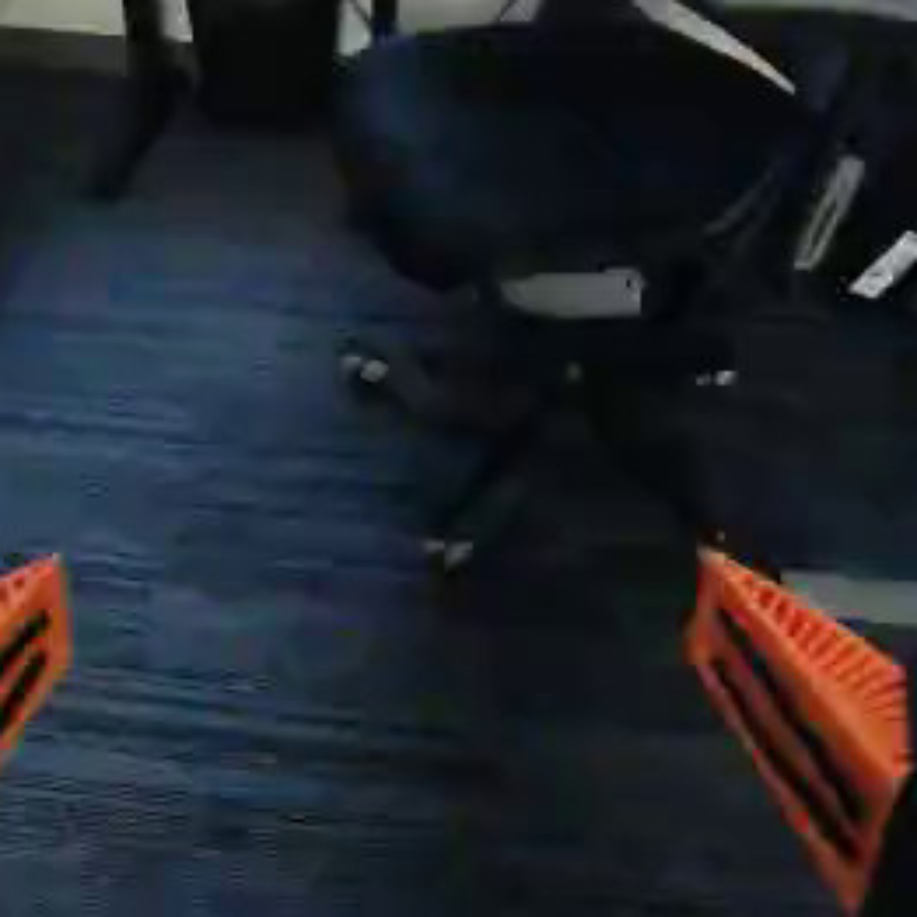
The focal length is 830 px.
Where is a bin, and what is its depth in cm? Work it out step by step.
Location: (267, 12)
Edges: (190, 21), (337, 21)
Apparent span = 337 - 190 = 147 px
Real span ≈ 31.7 cm
Depth = focal length * real span / apparent span = 830 * 31.7 / 147 = 179.0 cm
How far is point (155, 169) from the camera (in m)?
1.816
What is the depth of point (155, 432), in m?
1.287
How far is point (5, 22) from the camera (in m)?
2.104
